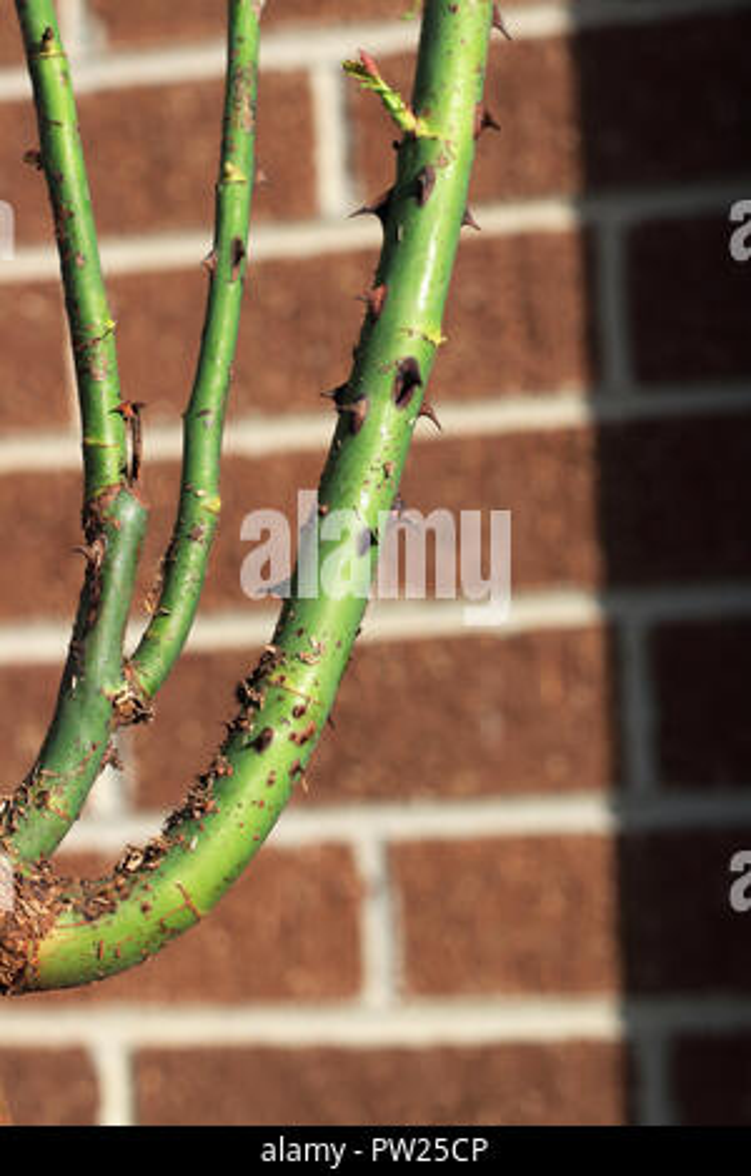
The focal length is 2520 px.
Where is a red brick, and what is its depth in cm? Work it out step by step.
Location: (384, 1087)
Edges: (138, 1087), (624, 1082)
Size in the image = √((624 − 138)² + (1087 − 1082)²) = 486 px
True size ≈ 19.8 cm
Depth = focal length × true size / size in the image = 2520 × 19.8 / 486 = 102.7 cm
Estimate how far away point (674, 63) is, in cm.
99.0
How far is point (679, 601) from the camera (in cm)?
100.3
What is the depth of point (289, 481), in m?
1.02
